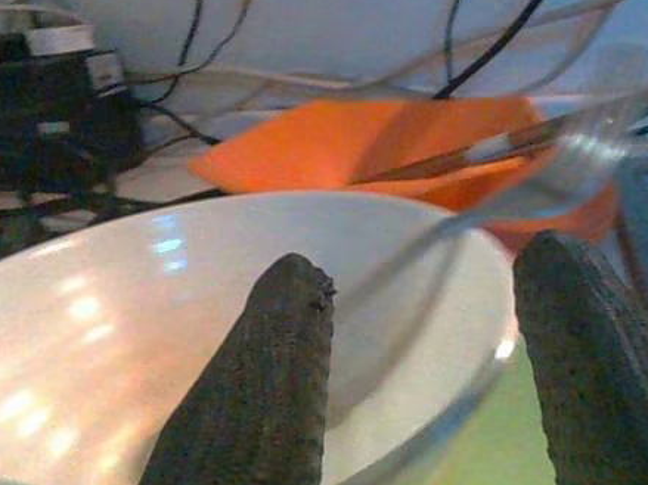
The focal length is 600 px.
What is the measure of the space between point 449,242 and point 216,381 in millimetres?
111

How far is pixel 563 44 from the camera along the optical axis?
45.4 centimetres

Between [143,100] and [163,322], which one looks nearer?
[163,322]

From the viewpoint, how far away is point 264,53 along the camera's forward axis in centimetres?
54.1

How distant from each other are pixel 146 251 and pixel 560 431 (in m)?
0.161

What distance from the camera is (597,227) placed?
325 mm

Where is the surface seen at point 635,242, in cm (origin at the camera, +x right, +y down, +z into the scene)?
(17.0, 0.0, 30.8)

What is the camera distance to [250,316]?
0.277 ft

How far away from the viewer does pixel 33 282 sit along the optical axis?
193mm

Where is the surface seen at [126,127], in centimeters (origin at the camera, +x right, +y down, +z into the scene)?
(-18.1, -10.6, 56.4)

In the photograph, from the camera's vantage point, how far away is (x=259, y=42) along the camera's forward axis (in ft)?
1.765

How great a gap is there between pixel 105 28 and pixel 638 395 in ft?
2.055

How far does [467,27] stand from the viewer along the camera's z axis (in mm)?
461

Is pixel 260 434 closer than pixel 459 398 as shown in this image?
Yes

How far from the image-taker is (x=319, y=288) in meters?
0.096

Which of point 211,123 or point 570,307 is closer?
point 570,307

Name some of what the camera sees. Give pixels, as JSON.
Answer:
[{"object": "metal fork", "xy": [554, 173]}]
